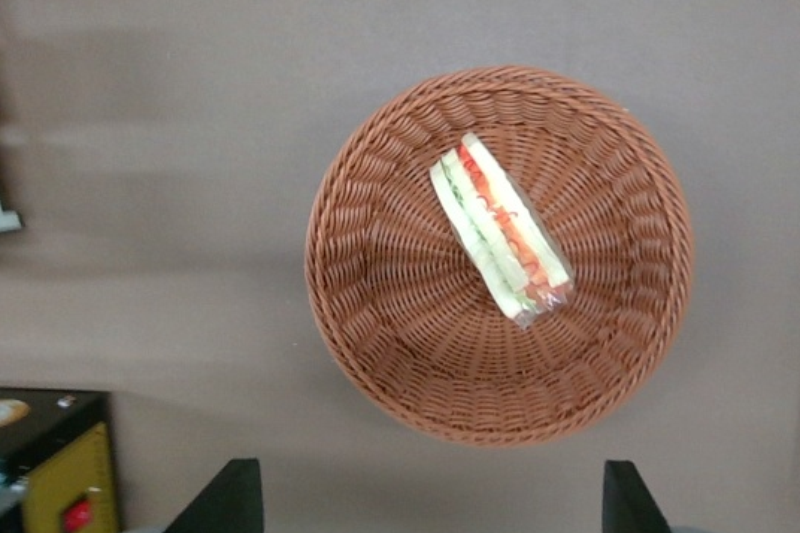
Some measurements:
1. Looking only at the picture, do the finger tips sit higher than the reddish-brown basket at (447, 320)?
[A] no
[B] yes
A
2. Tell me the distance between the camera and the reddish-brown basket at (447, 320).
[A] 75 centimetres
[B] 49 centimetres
B
